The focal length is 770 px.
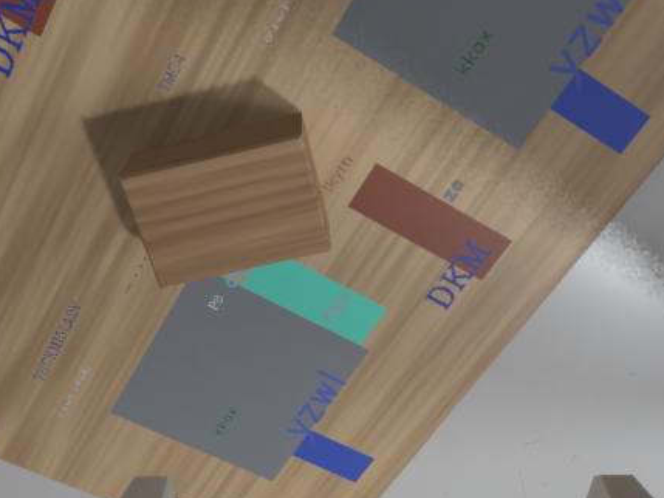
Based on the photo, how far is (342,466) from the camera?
1.134 feet

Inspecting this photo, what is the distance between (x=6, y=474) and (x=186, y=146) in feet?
0.595

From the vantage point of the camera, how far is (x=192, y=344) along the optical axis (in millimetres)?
314

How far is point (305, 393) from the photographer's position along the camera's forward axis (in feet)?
1.073

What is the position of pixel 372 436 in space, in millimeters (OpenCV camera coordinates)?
(18, 83, 339)

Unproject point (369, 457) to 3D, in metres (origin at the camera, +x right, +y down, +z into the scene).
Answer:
(0.017, 0.093, 0.344)

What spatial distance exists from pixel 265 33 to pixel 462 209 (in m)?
0.096

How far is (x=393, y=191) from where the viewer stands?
28.8 cm

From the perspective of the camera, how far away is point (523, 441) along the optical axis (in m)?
0.344

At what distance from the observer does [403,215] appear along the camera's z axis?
29.3 cm

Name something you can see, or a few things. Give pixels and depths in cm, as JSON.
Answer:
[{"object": "block", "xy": [228, 200], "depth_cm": 25.8}]

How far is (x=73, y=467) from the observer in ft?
1.115

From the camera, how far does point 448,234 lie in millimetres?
297
